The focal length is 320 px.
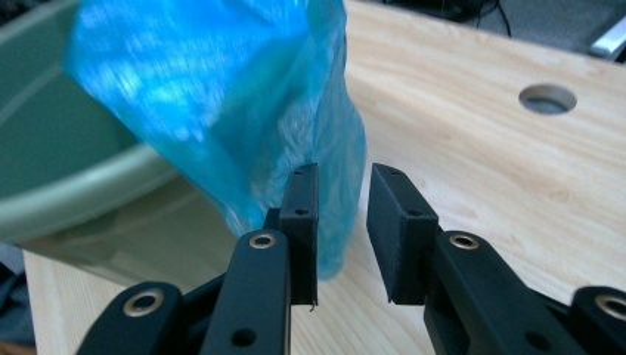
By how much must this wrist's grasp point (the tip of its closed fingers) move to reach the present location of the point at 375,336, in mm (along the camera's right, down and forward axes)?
(36, 106, 114)

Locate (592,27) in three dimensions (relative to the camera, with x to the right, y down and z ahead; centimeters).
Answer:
(114.0, -60.8, 129.9)

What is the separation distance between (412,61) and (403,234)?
39.6cm

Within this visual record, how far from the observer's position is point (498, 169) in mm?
288

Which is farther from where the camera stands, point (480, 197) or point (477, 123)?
point (477, 123)

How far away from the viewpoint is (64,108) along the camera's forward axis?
0.747 feet

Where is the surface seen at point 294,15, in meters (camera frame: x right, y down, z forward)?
(-0.006, -0.052, 0.103)

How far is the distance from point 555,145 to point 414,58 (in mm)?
202

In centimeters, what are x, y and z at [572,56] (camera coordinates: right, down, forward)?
(29.2, -13.5, 35.9)

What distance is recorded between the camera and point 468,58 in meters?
0.40

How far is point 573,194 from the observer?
0.26 m

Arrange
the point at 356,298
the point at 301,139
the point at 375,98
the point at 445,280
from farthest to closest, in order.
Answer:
the point at 375,98
the point at 356,298
the point at 301,139
the point at 445,280

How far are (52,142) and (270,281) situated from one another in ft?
0.78

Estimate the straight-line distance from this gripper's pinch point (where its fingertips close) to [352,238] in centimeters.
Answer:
17.4

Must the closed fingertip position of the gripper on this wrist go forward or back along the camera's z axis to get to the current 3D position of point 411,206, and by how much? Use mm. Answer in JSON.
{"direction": "back", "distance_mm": 34}

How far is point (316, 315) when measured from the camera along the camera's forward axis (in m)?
0.24

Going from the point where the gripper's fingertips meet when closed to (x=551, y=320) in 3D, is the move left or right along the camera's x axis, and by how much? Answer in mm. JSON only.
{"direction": "right", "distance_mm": 27}

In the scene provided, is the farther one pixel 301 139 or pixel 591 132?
pixel 591 132

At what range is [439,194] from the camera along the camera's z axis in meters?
0.29

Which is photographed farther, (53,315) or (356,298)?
(53,315)

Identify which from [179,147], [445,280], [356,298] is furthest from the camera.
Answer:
[356,298]

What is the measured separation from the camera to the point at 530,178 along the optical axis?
0.905 ft

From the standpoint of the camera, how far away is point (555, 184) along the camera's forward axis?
0.27m

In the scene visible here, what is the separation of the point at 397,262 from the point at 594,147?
31.0 cm

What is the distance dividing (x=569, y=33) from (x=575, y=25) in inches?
2.48

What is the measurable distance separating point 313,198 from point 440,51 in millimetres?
412

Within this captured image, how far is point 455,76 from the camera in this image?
0.38 m
